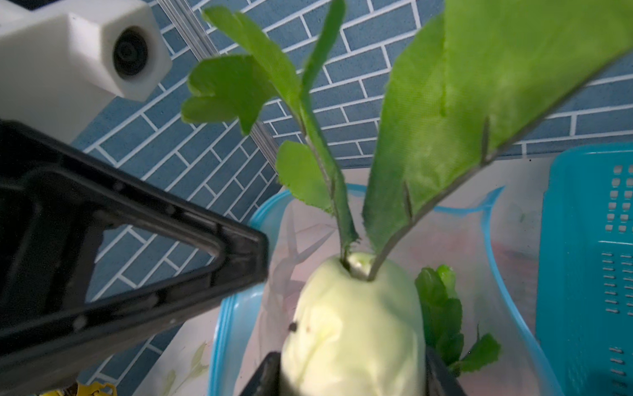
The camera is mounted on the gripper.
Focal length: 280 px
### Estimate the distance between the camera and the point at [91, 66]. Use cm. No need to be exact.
12 cm

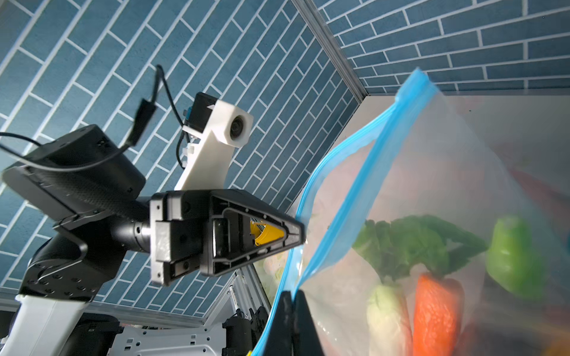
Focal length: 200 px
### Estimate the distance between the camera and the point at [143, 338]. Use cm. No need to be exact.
36 cm

